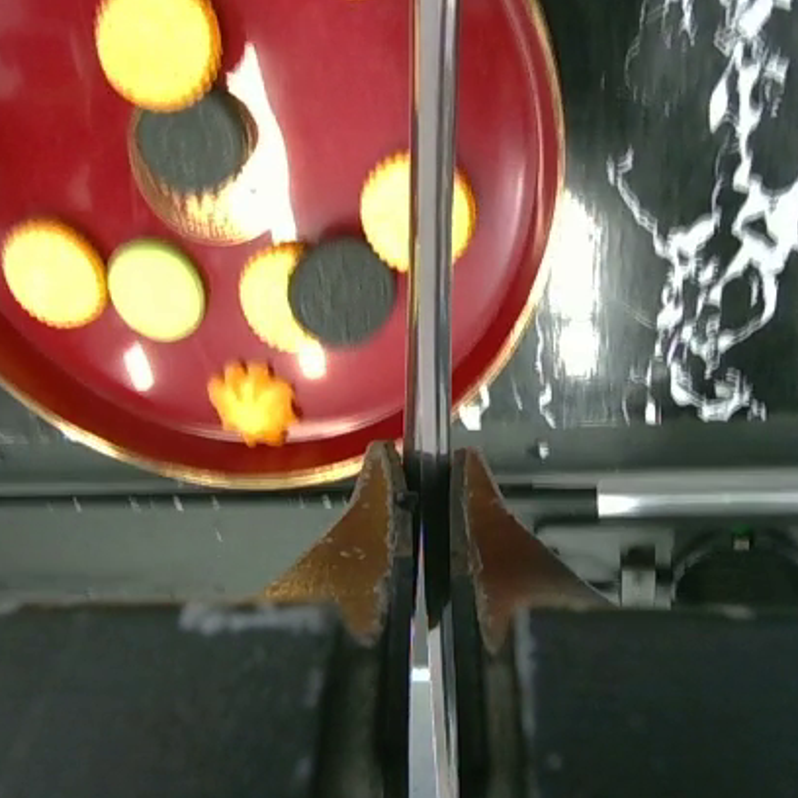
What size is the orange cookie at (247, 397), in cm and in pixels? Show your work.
Actual span ~ 4.1 cm
Edges: (221, 376), (286, 429)
Span in pixels = sqrt((286 - 221)**2 + (429 - 376)**2) = 84 px
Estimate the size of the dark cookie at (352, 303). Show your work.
Actual span ~ 4.5 cm
Edges: (303, 254), (379, 330)
Span in pixels = sqrt((379 - 303)**2 + (330 - 254)**2) = 107 px
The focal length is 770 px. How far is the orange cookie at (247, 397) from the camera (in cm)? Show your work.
Depth = focal length * actual span / span in pixels = 770 * 4.1 / 84 = 37.6 cm
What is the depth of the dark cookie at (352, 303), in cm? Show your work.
Depth = focal length * actual span / span in pixels = 770 * 4.5 / 107 = 32.4 cm
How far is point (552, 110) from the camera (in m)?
0.28
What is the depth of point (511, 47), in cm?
29.1
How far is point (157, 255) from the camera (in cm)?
34.2
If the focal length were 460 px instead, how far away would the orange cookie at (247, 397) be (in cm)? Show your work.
Depth = focal length * actual span / span in pixels = 460 * 4.1 / 84 = 22.5 cm
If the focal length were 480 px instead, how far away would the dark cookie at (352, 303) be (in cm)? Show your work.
Depth = focal length * actual span / span in pixels = 480 * 4.5 / 107 = 20.2 cm
